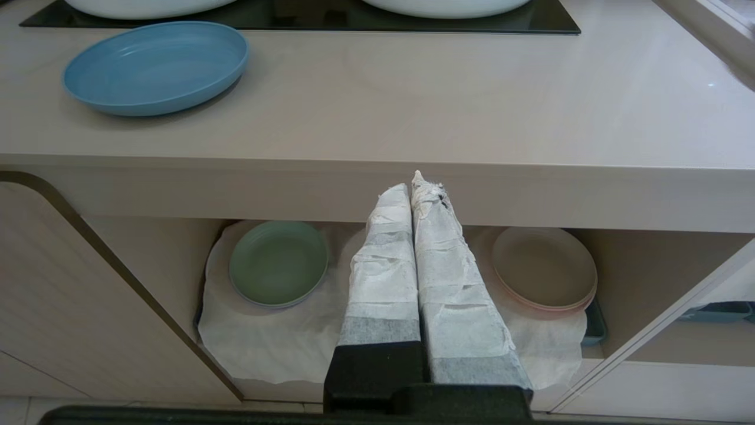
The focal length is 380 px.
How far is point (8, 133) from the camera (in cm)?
36.0
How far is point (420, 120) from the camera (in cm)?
36.9
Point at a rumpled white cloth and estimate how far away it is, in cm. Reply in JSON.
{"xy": [278, 343], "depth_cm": 70.2}
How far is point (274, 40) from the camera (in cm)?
48.1
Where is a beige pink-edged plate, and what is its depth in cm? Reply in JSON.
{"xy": [543, 266], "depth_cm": 72.5}
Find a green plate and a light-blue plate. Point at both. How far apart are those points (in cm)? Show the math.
Green plate: pixel (278, 262), depth: about 75.9 cm
Light-blue plate: pixel (155, 65), depth: about 44.1 cm
Gap in the image plane: about 27.9 cm
Depth gap = 75.9 - 44.1 = 31.8 cm
Distance = sqrt(gap in the image plane^2 + depth gap^2) = sqrt(27.9^2 + 31.8^2) = 42.3 cm
